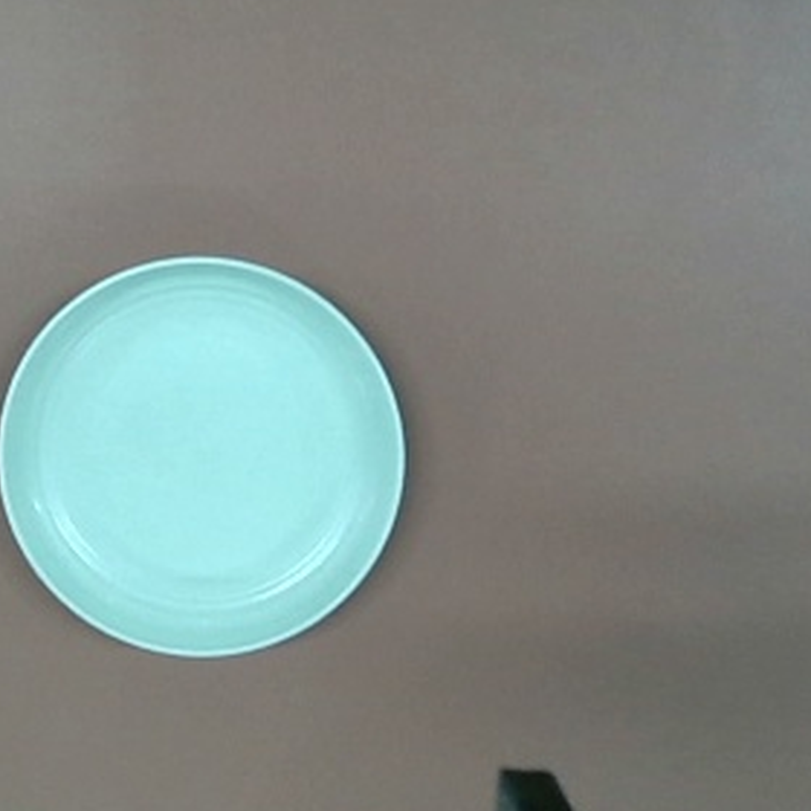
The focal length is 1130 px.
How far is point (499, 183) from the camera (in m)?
0.555
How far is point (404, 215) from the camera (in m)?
0.558
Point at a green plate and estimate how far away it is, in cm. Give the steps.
Location: (201, 456)
Edge pixels: (202, 259), (202, 656)
Apparent span = 656 - 259 = 397 px
Physical span ~ 20.0 cm
Depth = focal length * physical span / apparent span = 1130 * 20.0 / 397 = 56.9 cm
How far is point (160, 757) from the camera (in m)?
0.597
